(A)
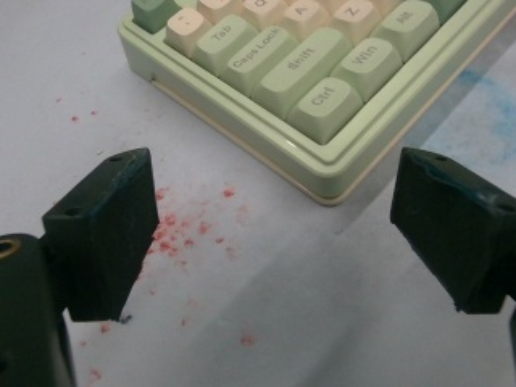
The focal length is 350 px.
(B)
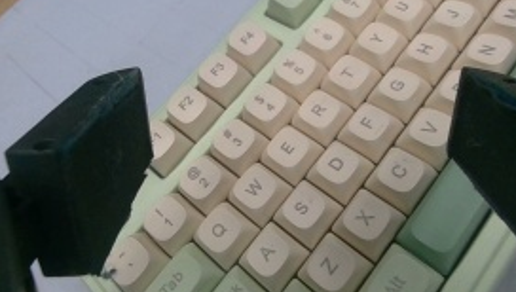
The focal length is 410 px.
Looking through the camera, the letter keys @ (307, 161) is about one hundred forty-nine millimetres away.
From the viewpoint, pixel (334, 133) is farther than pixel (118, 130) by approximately sixty-two millimetres.
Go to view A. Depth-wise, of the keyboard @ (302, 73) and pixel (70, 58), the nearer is the keyboard @ (302, 73).
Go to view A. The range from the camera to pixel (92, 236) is seventy-one millimetres.
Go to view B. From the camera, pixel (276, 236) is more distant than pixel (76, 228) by sixty-three millimetres.
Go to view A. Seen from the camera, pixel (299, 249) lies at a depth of one hundred twenty-eight millimetres.
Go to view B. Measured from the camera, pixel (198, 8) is two hundred fifty-six millimetres away.
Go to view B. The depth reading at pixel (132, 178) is ninety-five millimetres.
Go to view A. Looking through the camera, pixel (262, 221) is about one hundred thirty-seven millimetres away.
